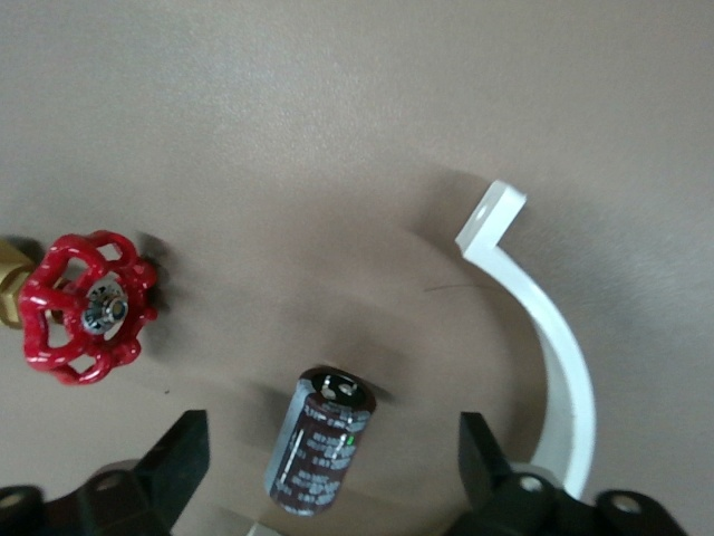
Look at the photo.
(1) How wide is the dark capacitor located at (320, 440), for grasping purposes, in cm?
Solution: about 2.9 centimeters
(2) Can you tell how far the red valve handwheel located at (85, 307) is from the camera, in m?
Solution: about 0.128 meters
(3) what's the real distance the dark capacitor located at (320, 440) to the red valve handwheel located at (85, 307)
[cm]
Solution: about 8.7 centimeters
